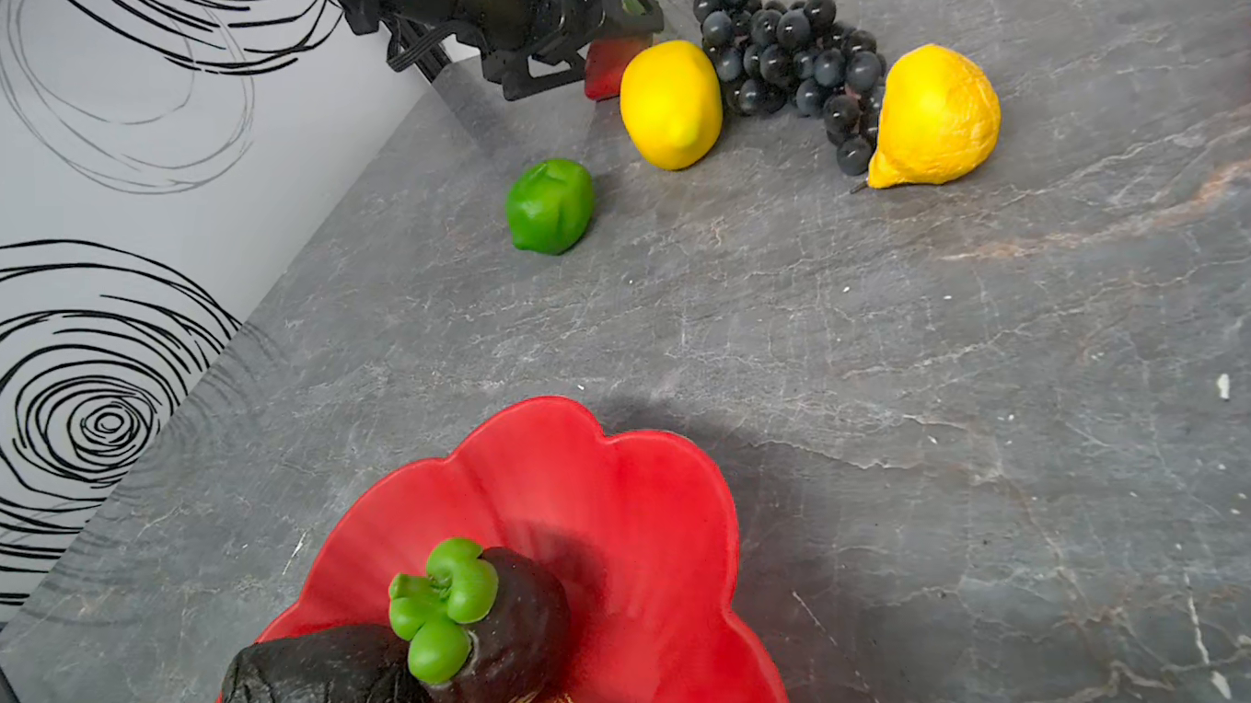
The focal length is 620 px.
Input: Which way should the camera pan to bring the yellow lemon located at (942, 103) to the centre of the view, right or left?
A: left
B: right
Output: B: right
Input: Sorting detections by x descending, would the yellow lemon come after or before an object sitting exactly at the image centre?
A: after
B: before
Output: B: before
